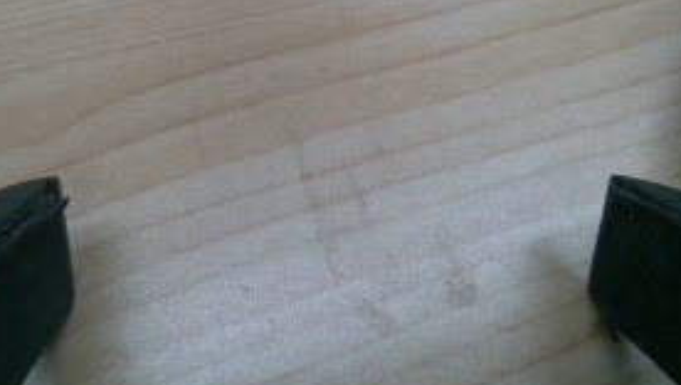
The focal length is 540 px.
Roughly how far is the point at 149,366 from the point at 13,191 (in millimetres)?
38

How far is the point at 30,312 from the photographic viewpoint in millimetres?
70

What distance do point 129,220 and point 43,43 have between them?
51 millimetres

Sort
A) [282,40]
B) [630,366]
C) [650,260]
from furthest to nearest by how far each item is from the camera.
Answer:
[282,40] → [630,366] → [650,260]

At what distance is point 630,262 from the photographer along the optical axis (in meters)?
0.084

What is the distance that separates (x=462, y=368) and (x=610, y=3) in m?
0.096

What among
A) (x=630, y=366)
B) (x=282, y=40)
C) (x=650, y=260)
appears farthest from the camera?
(x=282, y=40)

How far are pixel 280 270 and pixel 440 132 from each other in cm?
4.5

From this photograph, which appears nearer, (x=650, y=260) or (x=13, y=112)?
(x=650, y=260)

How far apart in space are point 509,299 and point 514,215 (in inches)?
0.67

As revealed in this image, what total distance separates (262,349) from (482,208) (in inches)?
1.99

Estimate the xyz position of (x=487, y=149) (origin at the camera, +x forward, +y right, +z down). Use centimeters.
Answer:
(11.6, 3.0, -0.9)

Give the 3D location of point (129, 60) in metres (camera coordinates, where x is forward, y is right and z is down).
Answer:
(0.116, -0.048, -0.030)

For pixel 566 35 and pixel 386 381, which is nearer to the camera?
pixel 386 381

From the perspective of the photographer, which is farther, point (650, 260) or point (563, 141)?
point (563, 141)

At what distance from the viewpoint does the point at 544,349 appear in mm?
101

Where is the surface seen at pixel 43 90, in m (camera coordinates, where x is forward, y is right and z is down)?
(0.111, -0.066, -0.023)

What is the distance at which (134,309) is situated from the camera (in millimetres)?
95

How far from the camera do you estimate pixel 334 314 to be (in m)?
0.099

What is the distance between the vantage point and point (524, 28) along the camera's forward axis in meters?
0.130

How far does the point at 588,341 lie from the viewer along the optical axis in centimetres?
10.2

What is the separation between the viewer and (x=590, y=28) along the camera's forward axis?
5.20 inches

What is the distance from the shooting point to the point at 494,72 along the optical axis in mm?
124
